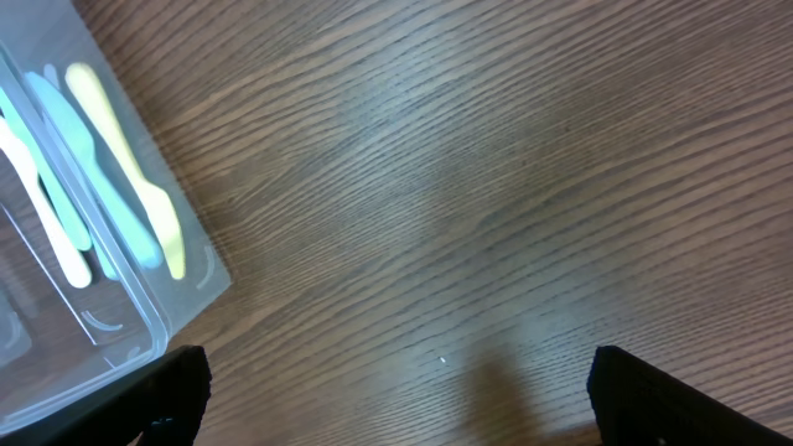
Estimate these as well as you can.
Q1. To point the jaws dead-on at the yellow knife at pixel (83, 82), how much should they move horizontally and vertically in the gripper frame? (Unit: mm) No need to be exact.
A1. 229 millimeters left, 43 millimeters up

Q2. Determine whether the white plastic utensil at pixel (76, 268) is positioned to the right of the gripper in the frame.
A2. no

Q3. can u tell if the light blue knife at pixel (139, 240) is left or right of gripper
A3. left

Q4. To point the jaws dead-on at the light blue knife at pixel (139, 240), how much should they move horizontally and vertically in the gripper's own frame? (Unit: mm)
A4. 204 millimeters left, 76 millimeters down

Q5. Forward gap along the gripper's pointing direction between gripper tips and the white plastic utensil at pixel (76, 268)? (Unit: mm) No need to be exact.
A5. 217 millimeters

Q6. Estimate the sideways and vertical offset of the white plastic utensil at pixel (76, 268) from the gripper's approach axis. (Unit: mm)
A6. 270 millimeters left, 105 millimeters down

